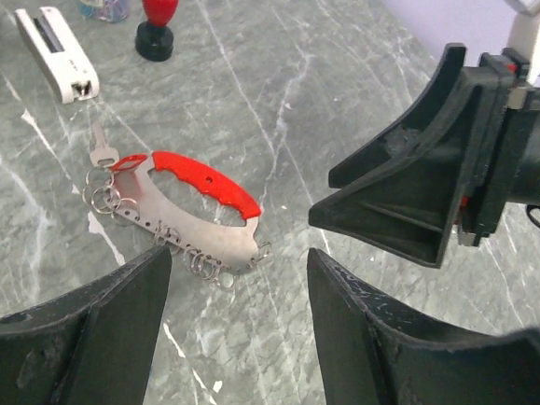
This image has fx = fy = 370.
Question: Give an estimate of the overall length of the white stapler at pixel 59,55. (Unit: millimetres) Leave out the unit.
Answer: 93

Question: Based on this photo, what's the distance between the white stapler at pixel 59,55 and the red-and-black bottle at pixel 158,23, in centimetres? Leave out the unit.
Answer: 10.2

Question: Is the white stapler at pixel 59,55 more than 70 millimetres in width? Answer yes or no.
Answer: No

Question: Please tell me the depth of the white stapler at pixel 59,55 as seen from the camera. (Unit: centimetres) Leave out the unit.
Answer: 33.3

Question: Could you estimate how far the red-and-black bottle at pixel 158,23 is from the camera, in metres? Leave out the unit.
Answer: 0.372

